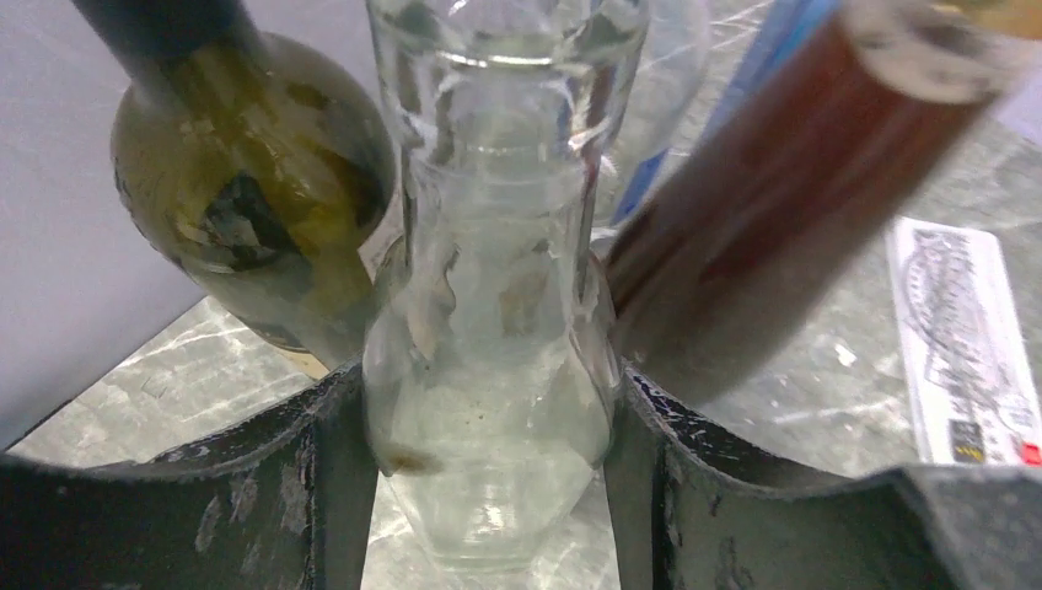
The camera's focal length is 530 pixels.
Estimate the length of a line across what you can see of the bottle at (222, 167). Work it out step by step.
True span ≈ 6.8 cm
Endpoints: (155, 248), (319, 54)
Apparent span = √((319 - 155)² + (248 - 54)²) = 254 px
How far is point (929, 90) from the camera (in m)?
0.087
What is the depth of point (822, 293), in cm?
14.4
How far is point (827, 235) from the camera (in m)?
0.121
